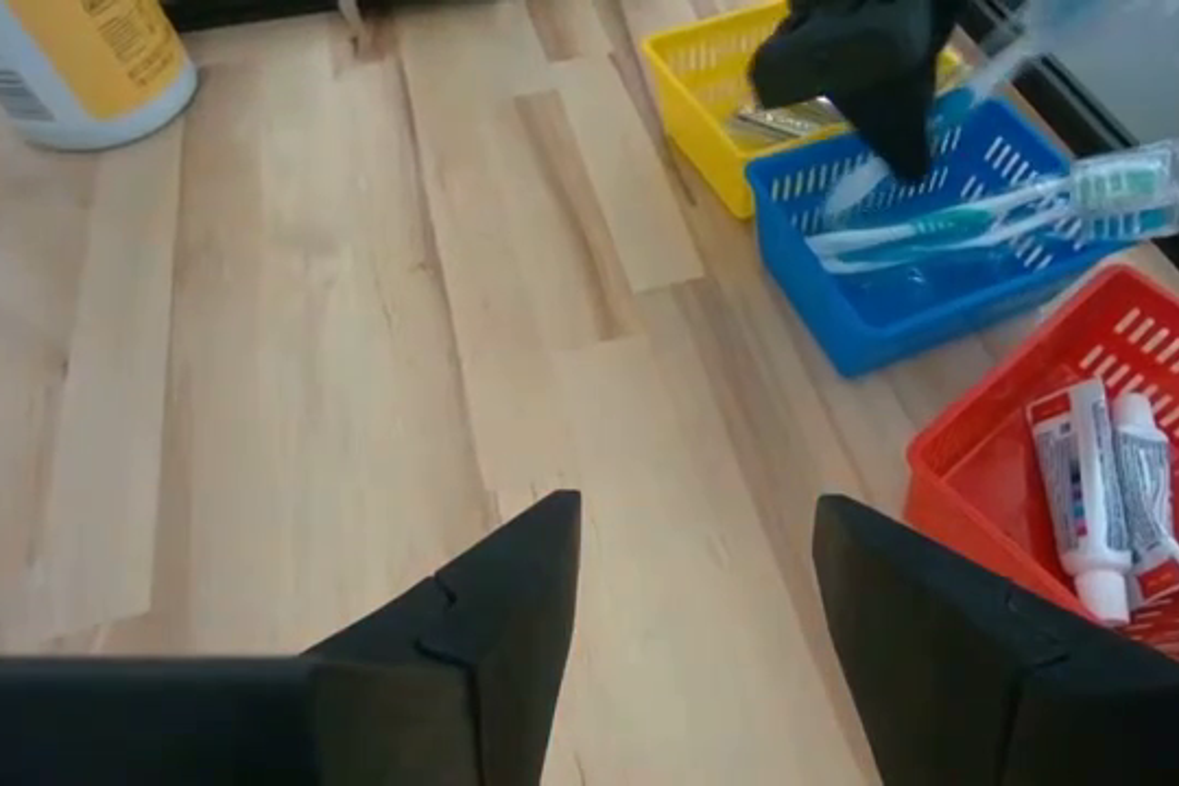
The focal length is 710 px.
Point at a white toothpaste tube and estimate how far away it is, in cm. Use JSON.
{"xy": [1070, 418], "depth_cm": 31.1}
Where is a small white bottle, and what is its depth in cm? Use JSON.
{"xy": [79, 64], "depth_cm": 38.4}
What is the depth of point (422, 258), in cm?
38.0
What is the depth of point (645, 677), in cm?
27.2
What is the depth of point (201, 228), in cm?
39.1
